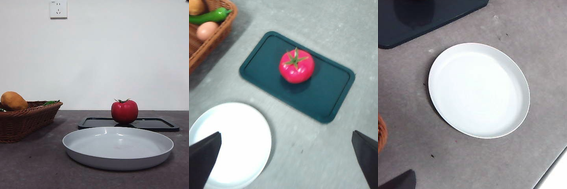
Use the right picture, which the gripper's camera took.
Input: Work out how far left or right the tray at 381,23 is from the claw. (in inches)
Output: Left 8.0 inches.
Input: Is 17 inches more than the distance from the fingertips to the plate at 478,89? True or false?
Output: True.
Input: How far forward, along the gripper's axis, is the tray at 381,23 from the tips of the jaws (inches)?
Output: 12.6 inches.
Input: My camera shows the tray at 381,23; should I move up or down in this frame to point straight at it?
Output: Up.
